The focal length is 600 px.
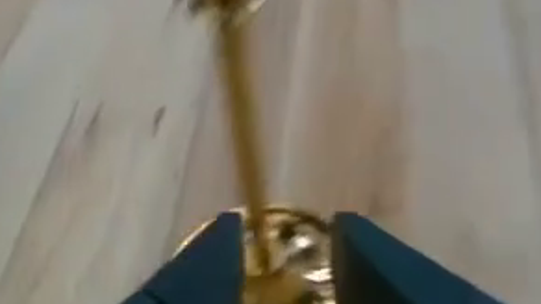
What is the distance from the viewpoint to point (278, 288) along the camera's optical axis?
184 mm

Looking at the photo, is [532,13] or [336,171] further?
[532,13]

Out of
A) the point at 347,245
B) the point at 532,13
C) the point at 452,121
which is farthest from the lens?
the point at 532,13

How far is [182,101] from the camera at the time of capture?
25.2 cm

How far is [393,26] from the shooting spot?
10.71 inches

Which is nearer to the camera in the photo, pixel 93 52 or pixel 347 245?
pixel 347 245

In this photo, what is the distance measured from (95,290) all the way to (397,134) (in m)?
0.125

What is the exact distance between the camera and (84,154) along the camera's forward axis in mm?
237

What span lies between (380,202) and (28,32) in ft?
0.624

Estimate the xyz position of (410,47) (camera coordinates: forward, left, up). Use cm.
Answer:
(26.3, -6.0, 4.5)

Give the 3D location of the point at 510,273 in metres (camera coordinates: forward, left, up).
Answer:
(0.195, -0.076, -0.038)

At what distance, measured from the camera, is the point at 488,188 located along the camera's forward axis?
0.708ft

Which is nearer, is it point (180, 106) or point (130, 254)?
point (130, 254)

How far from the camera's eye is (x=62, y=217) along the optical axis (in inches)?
8.62

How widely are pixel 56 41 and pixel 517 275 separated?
0.221 m

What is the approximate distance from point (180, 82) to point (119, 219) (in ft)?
0.233

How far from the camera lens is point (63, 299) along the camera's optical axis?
0.198 meters

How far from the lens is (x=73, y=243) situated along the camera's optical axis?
0.695 ft

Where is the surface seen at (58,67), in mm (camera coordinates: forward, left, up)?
(271, 98, 39)

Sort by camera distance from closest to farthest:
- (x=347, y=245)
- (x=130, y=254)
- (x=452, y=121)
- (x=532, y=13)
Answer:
1. (x=347, y=245)
2. (x=130, y=254)
3. (x=452, y=121)
4. (x=532, y=13)

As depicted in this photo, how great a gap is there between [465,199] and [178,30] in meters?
0.149

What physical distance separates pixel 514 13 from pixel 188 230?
0.572 ft

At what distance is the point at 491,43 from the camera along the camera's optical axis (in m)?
0.261
